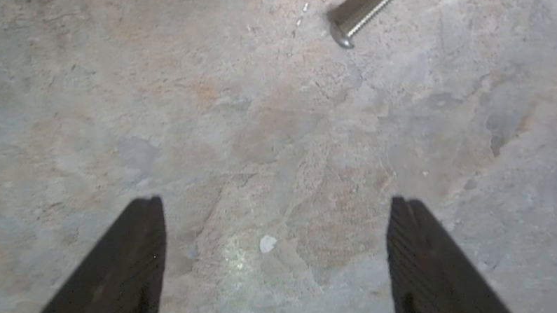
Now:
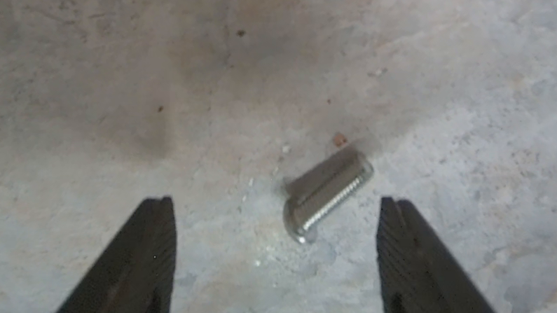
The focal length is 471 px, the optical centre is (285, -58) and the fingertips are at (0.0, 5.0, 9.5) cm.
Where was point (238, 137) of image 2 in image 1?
out of view
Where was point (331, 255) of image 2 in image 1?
[358, 80]
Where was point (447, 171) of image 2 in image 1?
[450, 0]
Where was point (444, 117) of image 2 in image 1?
out of view
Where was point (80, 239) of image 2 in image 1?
[165, 60]
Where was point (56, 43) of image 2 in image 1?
out of view
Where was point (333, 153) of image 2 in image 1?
out of view
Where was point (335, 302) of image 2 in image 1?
[358, 129]
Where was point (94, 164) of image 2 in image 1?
out of view
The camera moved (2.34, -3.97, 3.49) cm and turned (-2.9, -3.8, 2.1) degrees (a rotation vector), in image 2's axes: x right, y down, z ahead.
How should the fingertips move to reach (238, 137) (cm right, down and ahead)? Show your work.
In image 1: out of view, so can't triangulate
Depth by eye ≈ 9.8 cm
Right of the camera ≈ -1.0 cm
Down from the camera ≈ 3.8 cm
From the fingertips = (right, down, depth) - fingertips = (-1.0, 3.8, 9.8) - (0.0, 5.0, 9.5) = (-1.0, -1.2, 0.3) cm
Between the fingers? maybe
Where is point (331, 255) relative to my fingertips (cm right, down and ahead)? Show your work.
In image 1: (358, 80)
Lens distortion: small
With the camera's turn undone = (358, 80) rotated by (2.9, 3.8, -2.1) degrees = (394, 53)
Parallax in y = 53 - 255 = -202 px
Pixels from centre = 53 - (-58) = 111 px
Depth = (focal length · move down - pixels from centre · move ahead) / parallax = (471 · (-3.97) - 111 · 3.49) / (-202) = (-1869.87 - 387.39) / (-202) = -2257.26 / (-202) = 11.2 cm
Right of the camera ≈ 1.1 cm
Down from the camera ≈ 7.0 cm
From the fingertips = (right, down, depth) - fingertips = (1.1, 7.0, 11.2) - (0.0, 5.0, 9.5) = (1.1, 2.0, 1.7) cm
Between the fingers? no
